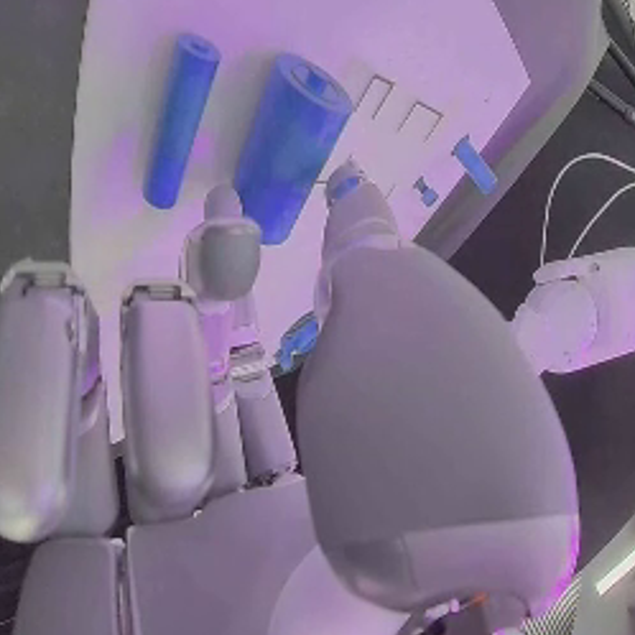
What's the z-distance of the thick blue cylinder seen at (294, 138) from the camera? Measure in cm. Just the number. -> 11.1
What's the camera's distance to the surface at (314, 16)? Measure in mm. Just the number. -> 109
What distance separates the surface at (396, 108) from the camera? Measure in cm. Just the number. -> 16.1
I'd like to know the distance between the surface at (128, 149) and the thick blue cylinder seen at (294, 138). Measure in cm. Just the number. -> 5.9
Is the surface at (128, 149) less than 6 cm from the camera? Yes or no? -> No
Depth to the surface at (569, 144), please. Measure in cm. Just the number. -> 58.8
